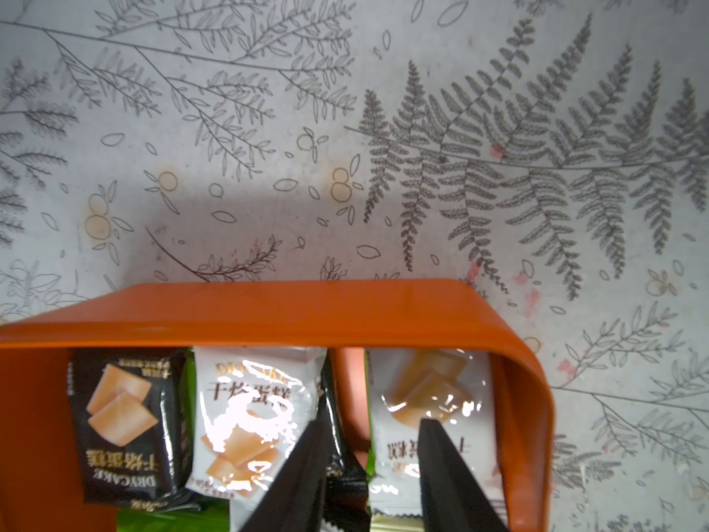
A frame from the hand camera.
Measure how far the orange storage box at [23, 492] is from the gripper's fingertips. (Unit: cm) Return JSON. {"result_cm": 12.7}
what sideways move puts the gripper in line with the white packet at [422, 383] in cm? Return JSON. Positive means right. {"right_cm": 1.7}
how far forward must the claw go to be level with the white packet at [422, 383]
(Unit: cm) Return JSON. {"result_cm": 1.3}
